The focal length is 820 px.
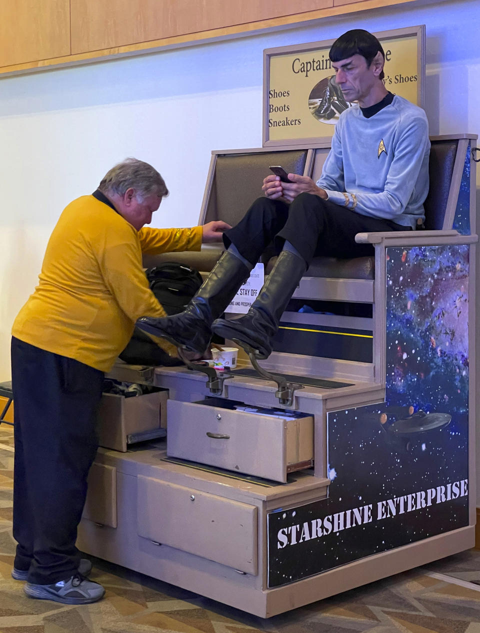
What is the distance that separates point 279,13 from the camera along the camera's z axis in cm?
322

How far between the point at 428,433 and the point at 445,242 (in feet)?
2.04

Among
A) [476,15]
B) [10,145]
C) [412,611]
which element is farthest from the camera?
[10,145]

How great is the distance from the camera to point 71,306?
8.08ft

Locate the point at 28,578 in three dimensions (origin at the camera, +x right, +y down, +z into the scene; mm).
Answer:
(-639, 791, 2494)

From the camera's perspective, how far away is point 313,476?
2.43m

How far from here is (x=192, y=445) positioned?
8.36ft

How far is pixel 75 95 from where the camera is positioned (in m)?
4.34

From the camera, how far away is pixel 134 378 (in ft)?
9.31

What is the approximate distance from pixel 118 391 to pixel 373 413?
2.81 feet

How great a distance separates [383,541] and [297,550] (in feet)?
1.27

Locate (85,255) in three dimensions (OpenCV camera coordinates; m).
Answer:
(-0.46, -0.18, 2.45)

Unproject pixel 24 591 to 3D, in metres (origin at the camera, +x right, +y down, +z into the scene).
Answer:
(-0.66, 0.84, 2.52)

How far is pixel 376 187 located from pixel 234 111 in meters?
1.13

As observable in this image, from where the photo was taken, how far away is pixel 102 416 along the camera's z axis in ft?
9.02

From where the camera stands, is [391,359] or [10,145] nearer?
[391,359]

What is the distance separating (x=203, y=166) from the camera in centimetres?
382

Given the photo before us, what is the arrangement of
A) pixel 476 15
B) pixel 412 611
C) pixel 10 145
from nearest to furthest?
pixel 412 611 < pixel 476 15 < pixel 10 145

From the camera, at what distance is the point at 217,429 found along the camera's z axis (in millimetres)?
2473

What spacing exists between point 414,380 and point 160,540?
94 cm

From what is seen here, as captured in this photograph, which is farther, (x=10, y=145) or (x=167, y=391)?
(x=10, y=145)

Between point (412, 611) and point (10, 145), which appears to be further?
point (10, 145)

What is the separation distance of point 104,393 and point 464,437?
4.05 ft
